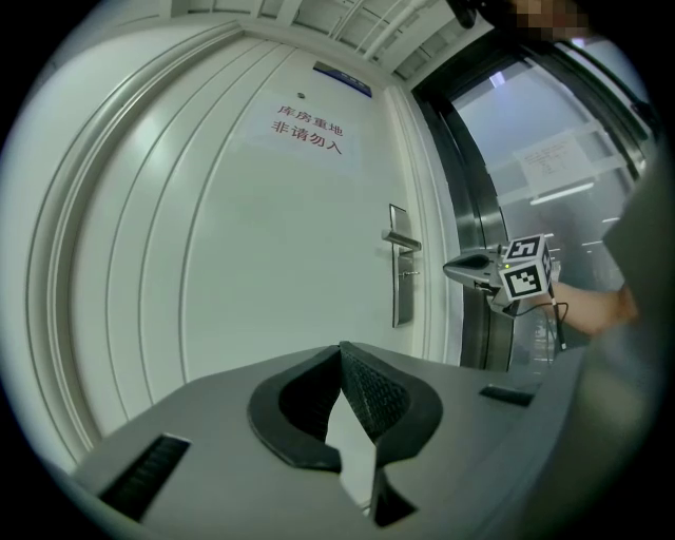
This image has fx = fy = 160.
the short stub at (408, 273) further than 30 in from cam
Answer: no
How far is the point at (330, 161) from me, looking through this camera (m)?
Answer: about 0.345 m
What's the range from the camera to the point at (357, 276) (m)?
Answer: about 0.337 m
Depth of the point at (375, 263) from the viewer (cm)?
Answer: about 36.7 cm
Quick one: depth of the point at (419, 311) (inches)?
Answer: about 15.8 in
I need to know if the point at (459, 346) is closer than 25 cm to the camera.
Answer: no
